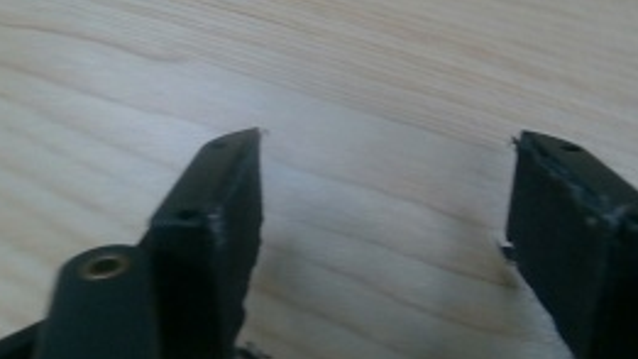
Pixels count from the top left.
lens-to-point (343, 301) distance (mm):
110
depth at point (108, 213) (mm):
121
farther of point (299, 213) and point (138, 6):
point (138, 6)
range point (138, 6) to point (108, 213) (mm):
62
